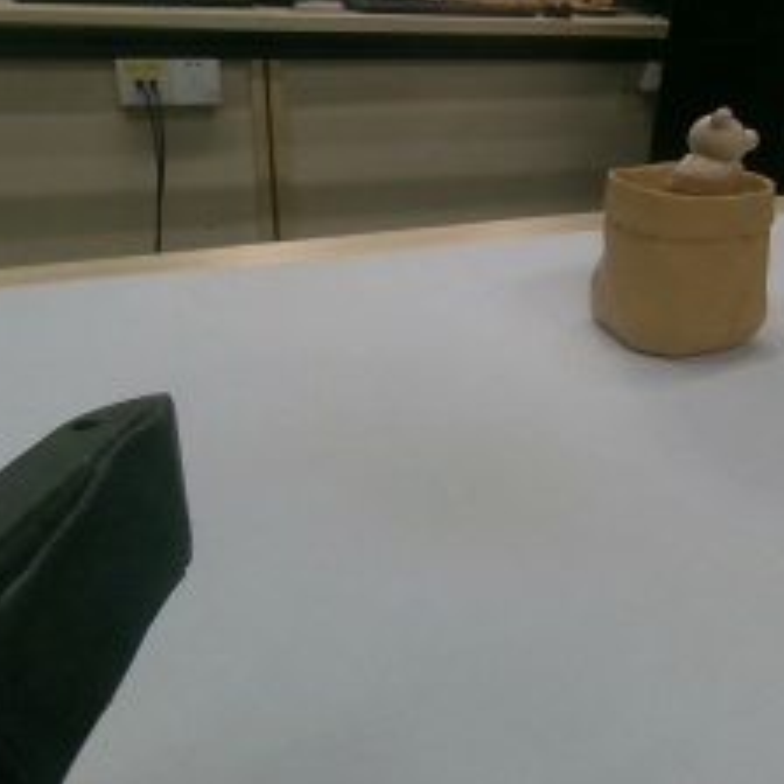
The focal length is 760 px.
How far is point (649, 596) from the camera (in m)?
0.216
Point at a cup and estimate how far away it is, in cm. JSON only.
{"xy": [684, 260], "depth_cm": 33.0}
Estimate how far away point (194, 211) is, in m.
1.472
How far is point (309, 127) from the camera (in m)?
1.502
